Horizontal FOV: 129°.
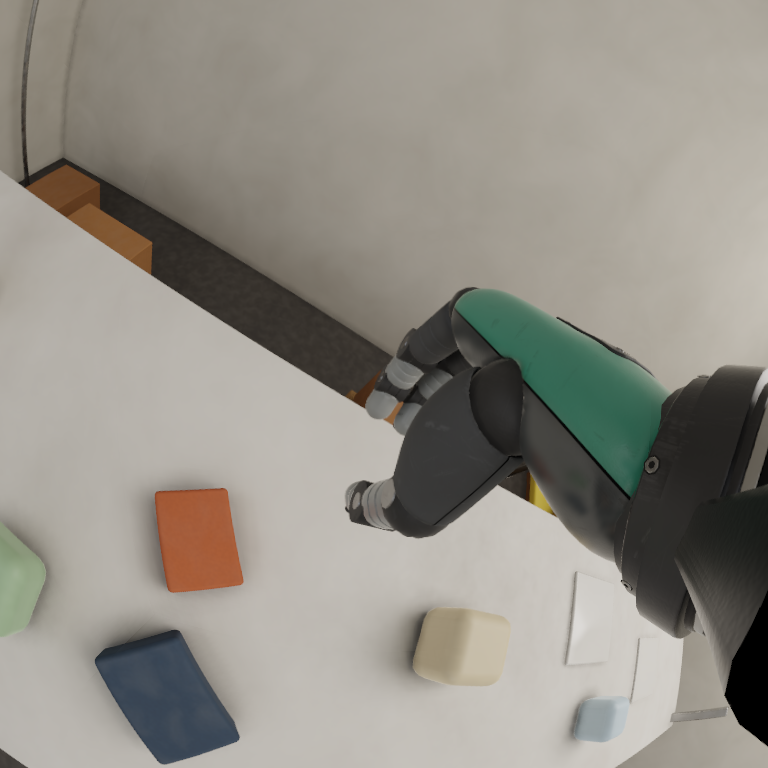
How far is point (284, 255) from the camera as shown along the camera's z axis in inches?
60.97

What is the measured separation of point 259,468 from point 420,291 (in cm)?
123.1

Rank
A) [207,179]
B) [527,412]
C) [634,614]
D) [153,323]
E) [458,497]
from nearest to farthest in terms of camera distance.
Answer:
[527,412] → [458,497] → [153,323] → [634,614] → [207,179]

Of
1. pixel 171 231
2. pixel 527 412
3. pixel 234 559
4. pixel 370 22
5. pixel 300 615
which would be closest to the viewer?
pixel 527 412

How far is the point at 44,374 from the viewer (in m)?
0.333

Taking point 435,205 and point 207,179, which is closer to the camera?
point 435,205

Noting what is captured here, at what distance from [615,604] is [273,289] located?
1.991 metres

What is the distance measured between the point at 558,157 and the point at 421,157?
0.503 metres

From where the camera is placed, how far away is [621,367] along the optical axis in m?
0.072

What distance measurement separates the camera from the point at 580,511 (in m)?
0.066

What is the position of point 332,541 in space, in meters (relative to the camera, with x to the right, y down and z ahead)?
(-0.078, 0.238, 0.474)

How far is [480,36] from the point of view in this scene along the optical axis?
0.657 meters

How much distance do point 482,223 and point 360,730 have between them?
1504 mm

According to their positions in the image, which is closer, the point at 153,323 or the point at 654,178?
the point at 153,323

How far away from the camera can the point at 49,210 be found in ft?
1.354

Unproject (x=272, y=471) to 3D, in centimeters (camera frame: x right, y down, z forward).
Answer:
(-16.7, 13.1, 48.1)

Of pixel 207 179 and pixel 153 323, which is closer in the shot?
pixel 153 323

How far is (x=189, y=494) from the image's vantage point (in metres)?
0.366

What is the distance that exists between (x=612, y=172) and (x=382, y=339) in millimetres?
1356

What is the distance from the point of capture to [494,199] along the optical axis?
1.106 m

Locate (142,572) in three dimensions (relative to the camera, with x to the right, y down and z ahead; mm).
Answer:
(-310, 242, 312)

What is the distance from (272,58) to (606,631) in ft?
7.371

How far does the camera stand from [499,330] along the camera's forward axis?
0.108 m
